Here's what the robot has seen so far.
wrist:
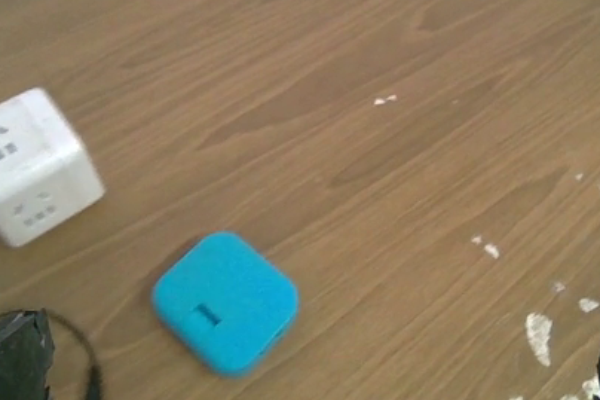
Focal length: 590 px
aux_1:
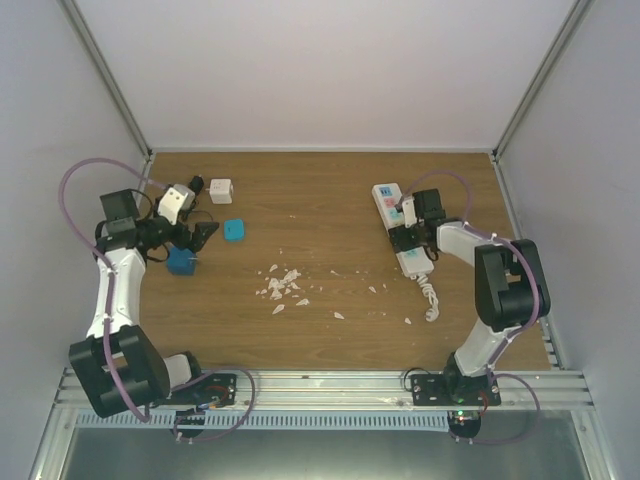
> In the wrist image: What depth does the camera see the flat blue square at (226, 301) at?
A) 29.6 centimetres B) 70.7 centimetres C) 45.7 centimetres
A
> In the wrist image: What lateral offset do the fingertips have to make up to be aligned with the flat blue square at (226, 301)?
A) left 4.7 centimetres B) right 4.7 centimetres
A
